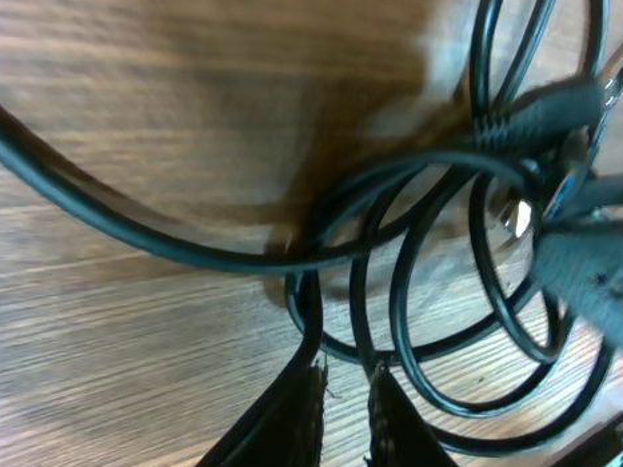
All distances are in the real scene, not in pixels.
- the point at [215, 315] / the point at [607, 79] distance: 19.3 centimeters.
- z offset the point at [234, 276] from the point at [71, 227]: 2.7 centimeters.
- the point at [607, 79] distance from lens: 18.2 centimeters.
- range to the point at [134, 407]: 13.3 centimeters.
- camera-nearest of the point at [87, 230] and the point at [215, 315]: The point at [87, 230].
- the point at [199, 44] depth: 10.0 centimeters.
